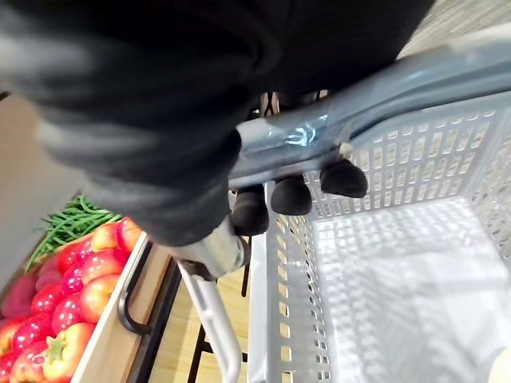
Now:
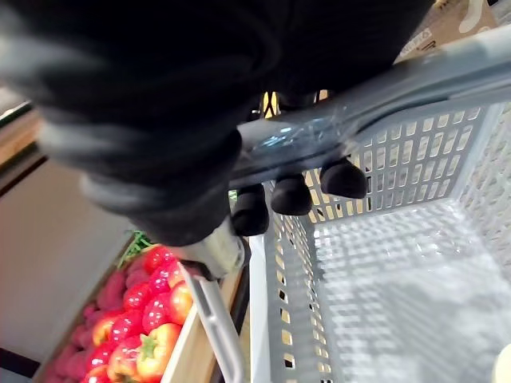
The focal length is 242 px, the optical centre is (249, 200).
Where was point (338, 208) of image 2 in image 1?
hidden
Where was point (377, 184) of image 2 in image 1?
hidden
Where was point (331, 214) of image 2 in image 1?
hidden
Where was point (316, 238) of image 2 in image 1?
hidden
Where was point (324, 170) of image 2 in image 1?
on the gripper
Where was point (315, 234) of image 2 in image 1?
hidden
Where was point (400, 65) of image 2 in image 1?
on the gripper
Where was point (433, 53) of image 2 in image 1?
moved
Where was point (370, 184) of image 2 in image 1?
hidden
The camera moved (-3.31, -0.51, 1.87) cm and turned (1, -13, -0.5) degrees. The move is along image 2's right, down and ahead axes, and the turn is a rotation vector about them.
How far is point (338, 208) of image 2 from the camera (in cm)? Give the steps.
In image 1: hidden, so can't triangulate
Estimated depth ≈ 33.1 cm
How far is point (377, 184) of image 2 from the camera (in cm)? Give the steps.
In image 1: hidden, so can't triangulate
Estimated depth ≈ 30.7 cm
